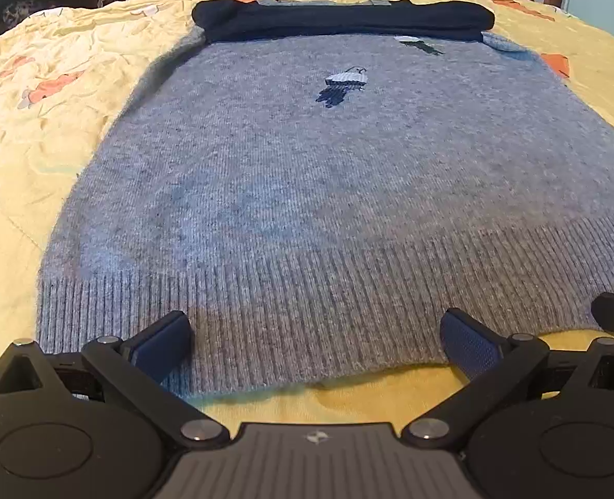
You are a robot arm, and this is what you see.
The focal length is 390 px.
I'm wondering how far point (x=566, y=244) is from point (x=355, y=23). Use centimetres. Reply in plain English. Point (x=355, y=23) and point (x=566, y=244) are 35.7 centimetres apart.
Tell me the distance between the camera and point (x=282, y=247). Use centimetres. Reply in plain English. From the viewpoint of this photo, point (x=282, y=247) is 17.5 centimetres away.
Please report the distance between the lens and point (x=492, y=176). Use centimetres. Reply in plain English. The picture puts point (x=492, y=176) at a depth of 20.9 centimetres.
